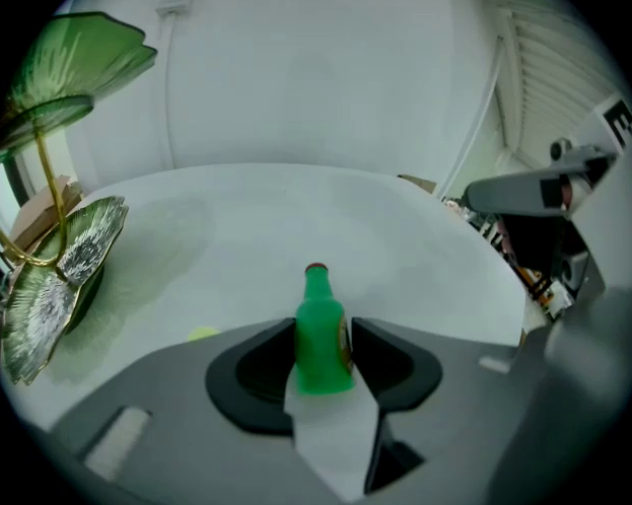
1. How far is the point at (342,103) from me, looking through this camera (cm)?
About 39.3 cm from the camera.
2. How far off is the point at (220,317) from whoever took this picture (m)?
Depth: 0.107 m.
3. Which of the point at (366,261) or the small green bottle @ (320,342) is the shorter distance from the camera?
I'd say the small green bottle @ (320,342).
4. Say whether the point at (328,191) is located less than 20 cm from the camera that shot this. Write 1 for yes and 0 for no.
0
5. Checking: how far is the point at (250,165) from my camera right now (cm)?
The depth is 33.0 cm.
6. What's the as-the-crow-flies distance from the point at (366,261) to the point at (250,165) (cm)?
roughly 35.1 cm
